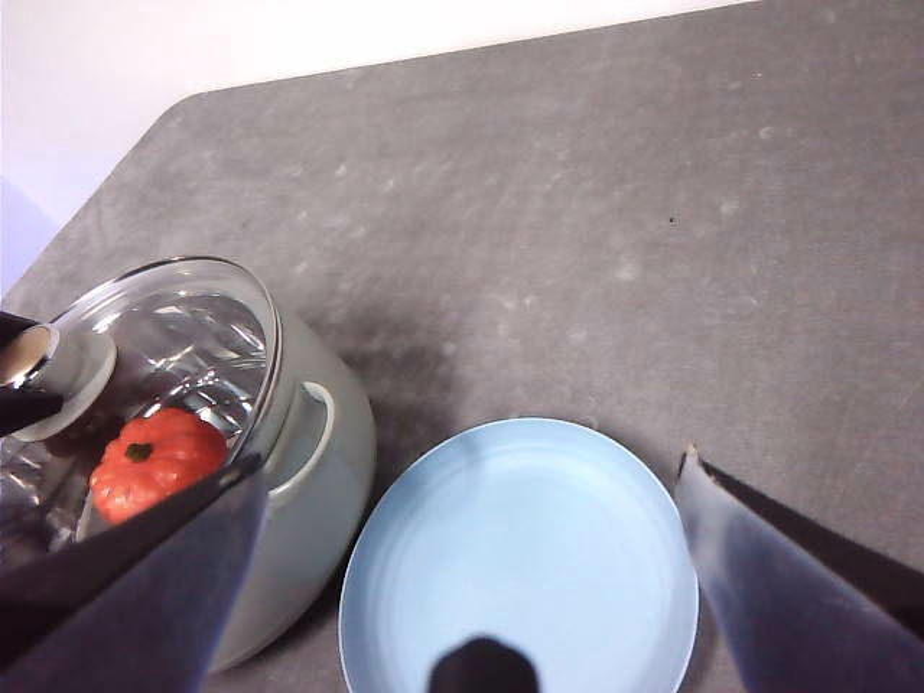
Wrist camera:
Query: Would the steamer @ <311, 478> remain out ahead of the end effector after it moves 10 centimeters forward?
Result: yep
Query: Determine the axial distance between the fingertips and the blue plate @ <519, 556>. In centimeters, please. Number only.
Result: 19.6
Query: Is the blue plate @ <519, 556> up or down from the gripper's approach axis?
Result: down
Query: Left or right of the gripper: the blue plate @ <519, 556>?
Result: right
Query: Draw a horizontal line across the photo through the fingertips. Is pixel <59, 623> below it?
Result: yep
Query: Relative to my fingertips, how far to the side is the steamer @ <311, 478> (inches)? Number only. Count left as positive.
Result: 3.2
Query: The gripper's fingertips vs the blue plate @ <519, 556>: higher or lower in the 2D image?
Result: higher
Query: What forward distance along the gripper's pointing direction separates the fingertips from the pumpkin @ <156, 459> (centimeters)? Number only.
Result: 21.8
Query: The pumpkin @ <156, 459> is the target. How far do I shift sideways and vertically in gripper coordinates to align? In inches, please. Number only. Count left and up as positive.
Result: [7.3, -5.1]
